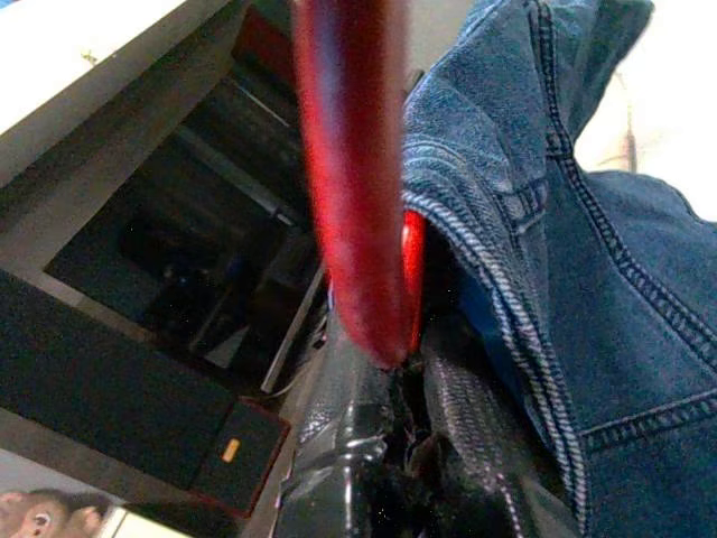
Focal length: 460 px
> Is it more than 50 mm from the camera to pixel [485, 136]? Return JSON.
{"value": true}
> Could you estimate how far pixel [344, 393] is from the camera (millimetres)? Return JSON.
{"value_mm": 63}
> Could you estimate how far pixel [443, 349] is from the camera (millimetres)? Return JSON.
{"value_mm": 68}
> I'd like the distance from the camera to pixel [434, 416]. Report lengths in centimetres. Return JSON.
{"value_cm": 6.2}
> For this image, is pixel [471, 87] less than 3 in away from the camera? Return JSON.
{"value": false}
